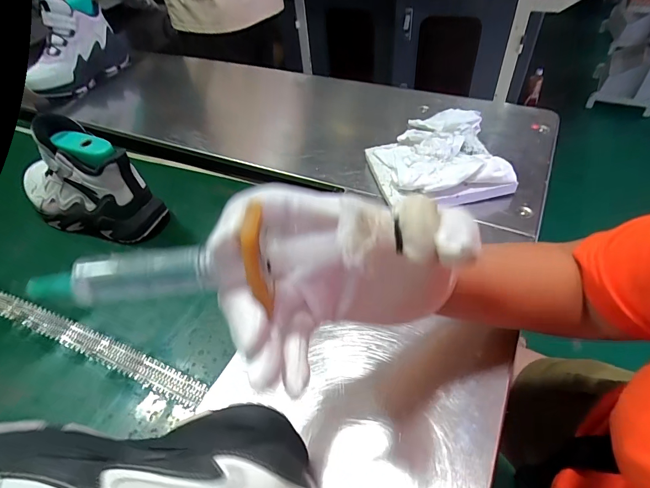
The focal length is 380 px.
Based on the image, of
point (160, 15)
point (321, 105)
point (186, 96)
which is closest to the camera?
point (321, 105)

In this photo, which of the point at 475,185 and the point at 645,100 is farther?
the point at 645,100

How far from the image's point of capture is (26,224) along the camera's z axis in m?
0.55

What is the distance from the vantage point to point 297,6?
1.64 m

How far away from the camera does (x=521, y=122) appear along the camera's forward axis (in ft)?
1.91

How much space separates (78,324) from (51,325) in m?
0.03

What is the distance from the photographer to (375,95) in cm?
74.4

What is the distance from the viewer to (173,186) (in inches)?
23.17

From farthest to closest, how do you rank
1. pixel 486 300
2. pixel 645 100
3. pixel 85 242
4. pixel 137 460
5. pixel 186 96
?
pixel 645 100 → pixel 186 96 → pixel 85 242 → pixel 486 300 → pixel 137 460

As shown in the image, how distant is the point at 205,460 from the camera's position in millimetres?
206

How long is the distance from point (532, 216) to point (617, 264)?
190 mm

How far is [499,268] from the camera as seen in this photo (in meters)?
0.28

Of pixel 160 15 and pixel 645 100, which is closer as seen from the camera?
pixel 160 15

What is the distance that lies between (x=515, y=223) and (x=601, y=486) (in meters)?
0.26

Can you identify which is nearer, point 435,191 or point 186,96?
point 435,191

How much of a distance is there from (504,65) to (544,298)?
151.1 centimetres

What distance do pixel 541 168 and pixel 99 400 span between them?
0.59 m

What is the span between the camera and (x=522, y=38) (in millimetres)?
1427

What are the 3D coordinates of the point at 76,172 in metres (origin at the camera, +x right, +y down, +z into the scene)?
(-0.304, -0.088, 0.466)

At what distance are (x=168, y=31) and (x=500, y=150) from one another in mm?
1307

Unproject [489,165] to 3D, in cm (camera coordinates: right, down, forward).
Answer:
(20.1, -9.6, 46.3)

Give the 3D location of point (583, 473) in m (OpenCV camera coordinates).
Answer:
(0.237, 0.211, 0.349)

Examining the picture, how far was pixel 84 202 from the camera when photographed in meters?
0.49
